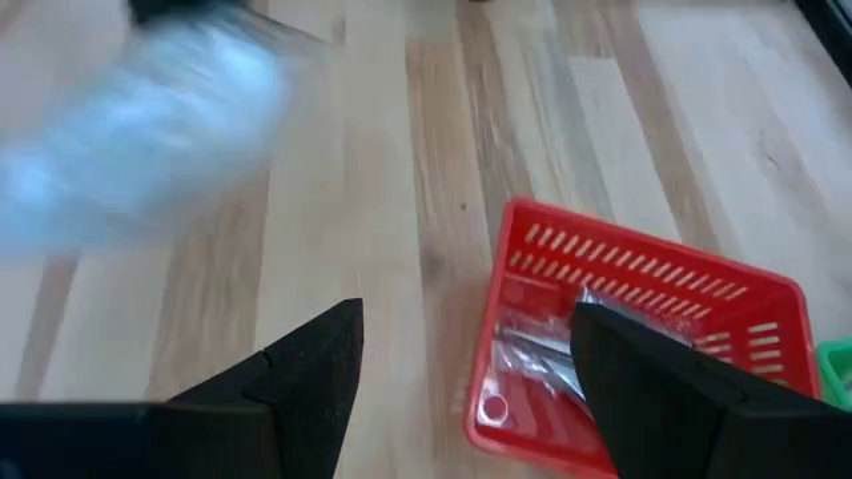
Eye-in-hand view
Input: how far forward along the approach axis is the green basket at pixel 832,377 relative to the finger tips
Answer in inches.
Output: 2.4 in
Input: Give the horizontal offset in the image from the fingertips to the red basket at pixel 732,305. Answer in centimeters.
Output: 15.2 cm to the right
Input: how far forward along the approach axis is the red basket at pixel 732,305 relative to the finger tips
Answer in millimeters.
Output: 106 mm
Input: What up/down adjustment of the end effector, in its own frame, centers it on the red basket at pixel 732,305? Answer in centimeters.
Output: 5.6 cm down
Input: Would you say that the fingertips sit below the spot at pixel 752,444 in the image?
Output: no
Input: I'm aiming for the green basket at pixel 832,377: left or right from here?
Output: right
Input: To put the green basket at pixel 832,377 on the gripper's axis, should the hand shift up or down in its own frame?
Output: down
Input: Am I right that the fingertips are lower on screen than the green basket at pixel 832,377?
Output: no
